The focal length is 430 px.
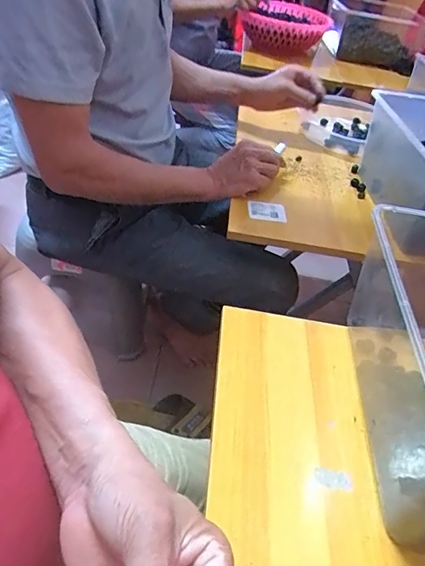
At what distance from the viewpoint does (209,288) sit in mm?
760

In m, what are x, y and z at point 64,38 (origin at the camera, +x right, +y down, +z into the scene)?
(-0.170, -0.281, 0.485)

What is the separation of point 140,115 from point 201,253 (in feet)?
0.806

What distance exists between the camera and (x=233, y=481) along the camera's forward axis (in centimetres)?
37.2

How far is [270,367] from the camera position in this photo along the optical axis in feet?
1.532

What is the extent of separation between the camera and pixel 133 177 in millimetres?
629

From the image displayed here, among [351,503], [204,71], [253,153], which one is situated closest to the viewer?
[351,503]

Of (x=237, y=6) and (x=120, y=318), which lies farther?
(x=237, y=6)

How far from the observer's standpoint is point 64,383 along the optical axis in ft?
1.054

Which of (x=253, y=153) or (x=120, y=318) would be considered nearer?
(x=253, y=153)

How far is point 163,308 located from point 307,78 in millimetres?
581

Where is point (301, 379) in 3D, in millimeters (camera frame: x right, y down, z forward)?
(93, 101, 456)

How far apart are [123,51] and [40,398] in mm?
443

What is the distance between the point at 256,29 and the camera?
4.120ft

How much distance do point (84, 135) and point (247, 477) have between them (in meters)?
0.469

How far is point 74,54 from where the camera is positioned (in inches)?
19.73

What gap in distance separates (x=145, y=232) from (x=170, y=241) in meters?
0.046

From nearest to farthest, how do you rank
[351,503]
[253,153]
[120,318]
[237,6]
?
[351,503], [253,153], [120,318], [237,6]

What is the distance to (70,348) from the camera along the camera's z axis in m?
0.348

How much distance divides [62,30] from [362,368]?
1.654 feet

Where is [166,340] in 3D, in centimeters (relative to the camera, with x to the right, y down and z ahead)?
(-11.3, 14.3, 106.9)

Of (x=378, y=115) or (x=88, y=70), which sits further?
(x=378, y=115)

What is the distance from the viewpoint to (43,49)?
473 millimetres
